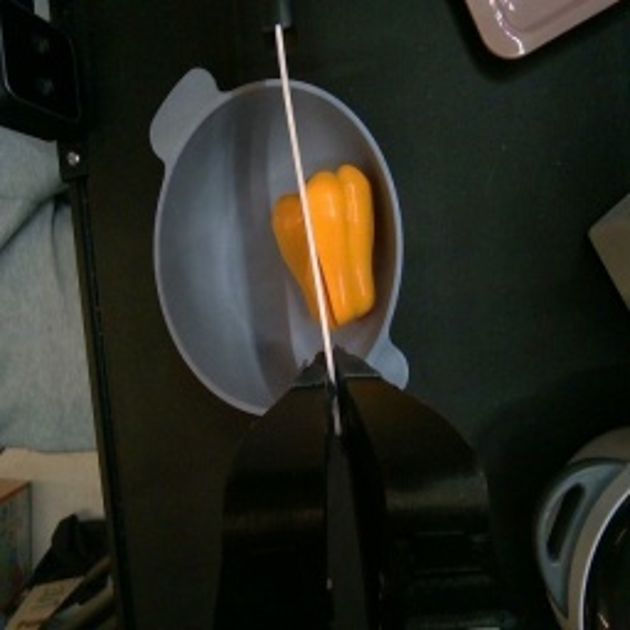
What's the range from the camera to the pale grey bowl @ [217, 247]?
212 mm.

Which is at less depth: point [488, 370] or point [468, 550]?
Point [468, 550].

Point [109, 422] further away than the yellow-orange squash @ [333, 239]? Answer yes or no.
Yes.

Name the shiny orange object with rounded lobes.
It's a bell pepper.

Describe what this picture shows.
A gripper holding a thin pale stick or blade is above a grey oval bowl with an orange bell pepper in it, on a dark surface with parts of other items around the edges.

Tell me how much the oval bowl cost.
Can't tell from the photo.

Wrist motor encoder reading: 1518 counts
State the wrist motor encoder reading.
1518 counts

